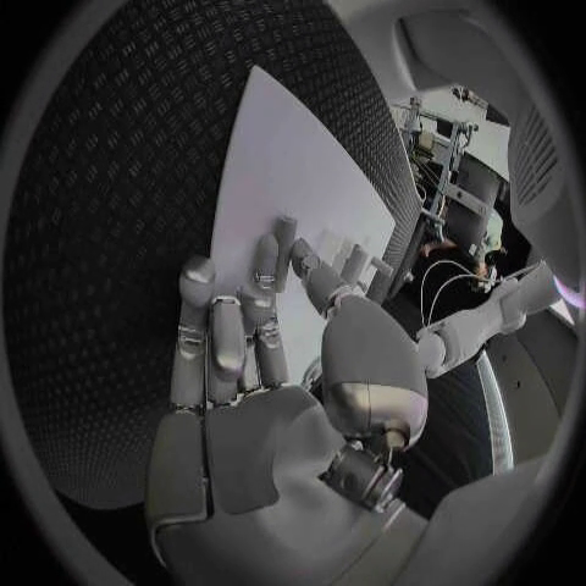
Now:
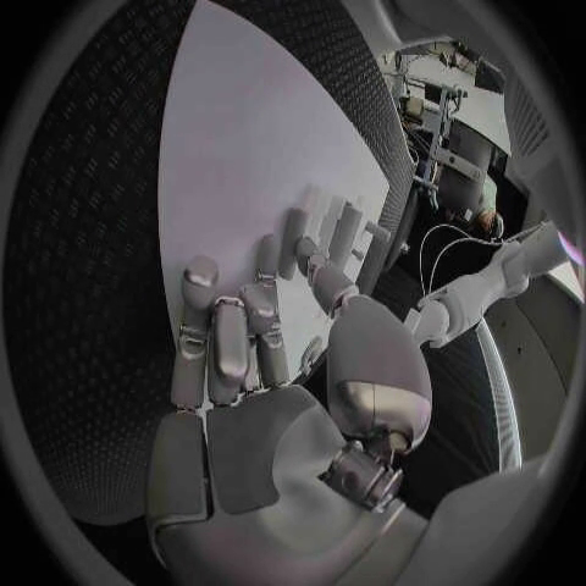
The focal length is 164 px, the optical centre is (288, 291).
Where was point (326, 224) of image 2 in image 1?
[337, 261]
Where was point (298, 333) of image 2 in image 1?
[303, 352]
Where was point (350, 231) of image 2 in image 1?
[357, 267]
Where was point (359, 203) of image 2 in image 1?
[366, 244]
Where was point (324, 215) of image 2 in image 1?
[336, 254]
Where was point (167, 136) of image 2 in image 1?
[225, 183]
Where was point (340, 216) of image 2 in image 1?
[349, 255]
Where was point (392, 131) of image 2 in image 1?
[401, 174]
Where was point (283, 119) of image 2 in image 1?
[312, 175]
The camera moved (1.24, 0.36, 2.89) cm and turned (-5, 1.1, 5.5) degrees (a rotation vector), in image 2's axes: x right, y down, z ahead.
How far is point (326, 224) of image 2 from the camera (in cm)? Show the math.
Same point in image 1: (337, 261)
Lens distortion: too large to triangulate
Depth ≈ 15.5 cm
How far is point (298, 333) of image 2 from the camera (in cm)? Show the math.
Same point in image 1: (303, 352)
Lens distortion: too large to triangulate
Depth ≈ 25.3 cm
